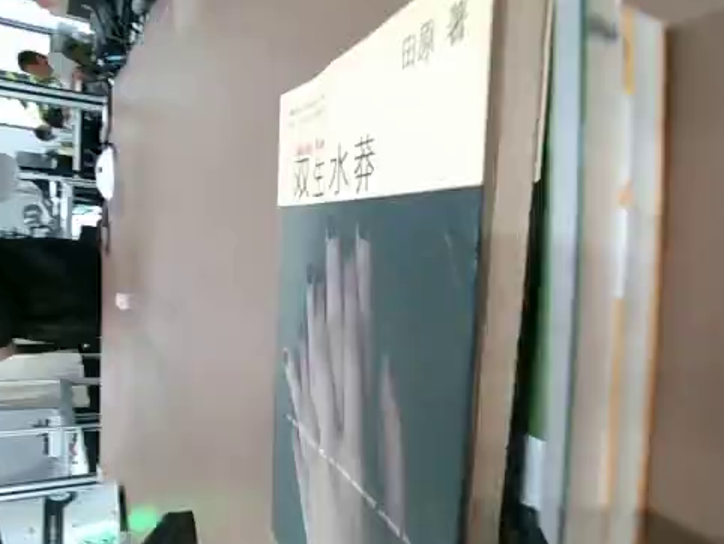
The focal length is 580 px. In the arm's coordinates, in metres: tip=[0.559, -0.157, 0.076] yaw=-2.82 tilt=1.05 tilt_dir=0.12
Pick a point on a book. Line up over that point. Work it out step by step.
Book: at (385, 386)
Where the gripper would land: (404, 509)
Error right in the picture ≈ -0.010 m
Error up in the picture ≈ 0.034 m
Picture right, in the arm's axes = (cos(yaw), sin(yaw)) = (cos(-2.82), sin(-2.82)) = (-0.949, -0.316)
Picture up, in the arm's axes = (-sin(yaw), cos(yaw)) = (0.316, -0.949)
Move = error right × picture right + error up × picture up = -0.010 × (-0.949, -0.316) + 0.034 × (0.316, -0.949) = (0.020, -0.029) m
Goal = tip + move = (0.559, -0.157) + (0.020, -0.029) = (0.579, -0.186) m
Distance to move = √(0.020² + (-0.029)²) = 0.035 m
Already lined up (within 0.02 m)? 0.035 ≥ 0.02, so no
